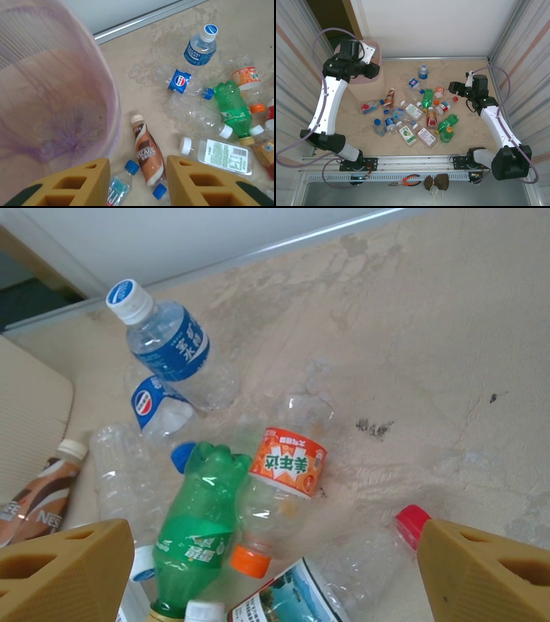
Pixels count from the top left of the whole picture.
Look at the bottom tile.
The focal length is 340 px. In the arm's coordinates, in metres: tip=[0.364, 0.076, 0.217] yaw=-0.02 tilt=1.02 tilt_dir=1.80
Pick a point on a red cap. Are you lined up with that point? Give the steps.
Red cap: pixel (412, 521)
Going straight down, the gripper lands at: (375, 575)
Gap right in the picture ≈ 0.033 m
Gap up in the picture ≈ 0.031 m
Picture right, in the arm's axes = (cos(yaw), sin(yaw)) = (cos(-0.02), sin(-0.02)) = (1.000, -0.020)
Picture up, in the arm's axes = (-sin(yaw), cos(yaw)) = (0.020, 1.000)
Move = gap right × picture right + gap up × picture up = 0.033 × (1.000, -0.020) + 0.031 × (0.020, 1.000) = (0.034, 0.030) m
New position = tip + move = (0.364, 0.076) + (0.034, 0.030) = (0.398, 0.106) m
Length of the move = √(0.034² + 0.030²) = 0.045 m
Lined up (within 0.02 m)? 0.045 ≥ 0.02, so no
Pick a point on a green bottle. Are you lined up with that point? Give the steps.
Green bottle: pixel (202, 528)
Going straight down, the gripper lands at: (375, 575)
Gap right in the picture ≈ -0.128 m
Gap up in the picture ≈ 0.034 m
Picture right, in the arm's axes = (cos(yaw), sin(yaw)) = (cos(-0.02), sin(-0.02)) = (1.000, -0.020)
Picture up, in the arm's axes = (-sin(yaw), cos(yaw)) = (0.020, 1.000)
Move = gap right × picture right + gap up × picture up = -0.128 × (1.000, -0.020) + 0.034 × (0.020, 1.000) = (-0.127, 0.037) m
New position = tip + move = (0.364, 0.076) + (-0.127, 0.037) = (0.237, 0.113) m
Length of the move = √((-0.127)² + 0.037²) = 0.132 m
Lined up (within 0.02 m)? 0.132 ≥ 0.02, so no
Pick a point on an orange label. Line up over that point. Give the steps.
Orange label: pixel (284, 468)
Going straight down, the gripper lands at: (375, 575)
Gap right in the picture ≈ -0.052 m
Gap up in the picture ≈ 0.074 m
Picture right, in the arm's axes = (cos(yaw), sin(yaw)) = (cos(-0.02), sin(-0.02)) = (1.000, -0.020)
Picture up, in the arm's axes = (-sin(yaw), cos(yaw)) = (0.020, 1.000)
Move = gap right × picture right + gap up × picture up = -0.052 × (1.000, -0.020) + 0.074 × (0.020, 1.000) = (-0.051, 0.075) m
New position = tip + move = (0.364, 0.076) + (-0.051, 0.075) = (0.313, 0.151) m
Length of the move = √((-0.051)² + 0.075²) = 0.091 m
Already lined up (within 0.02 m)? 0.091 ≥ 0.02, so no
